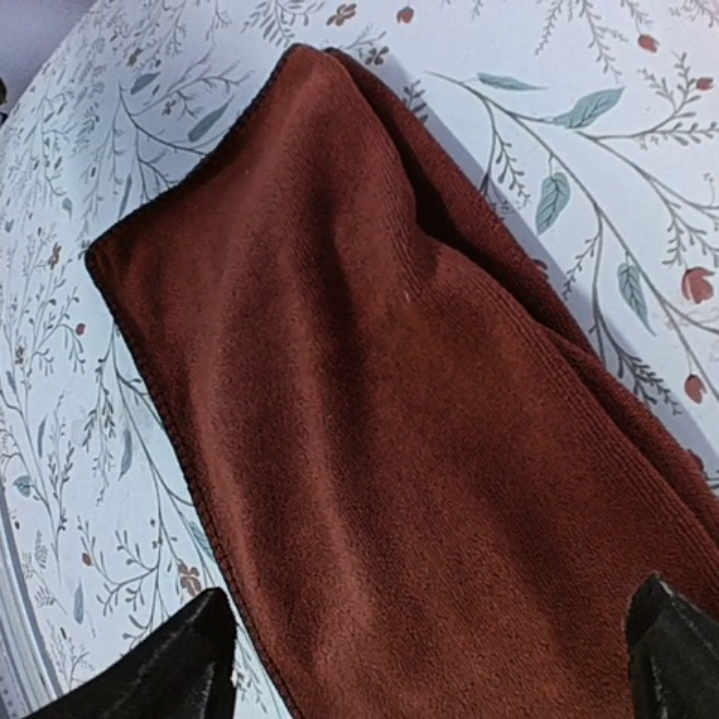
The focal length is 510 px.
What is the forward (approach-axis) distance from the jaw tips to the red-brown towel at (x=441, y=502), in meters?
0.051
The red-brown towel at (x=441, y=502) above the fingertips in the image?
yes
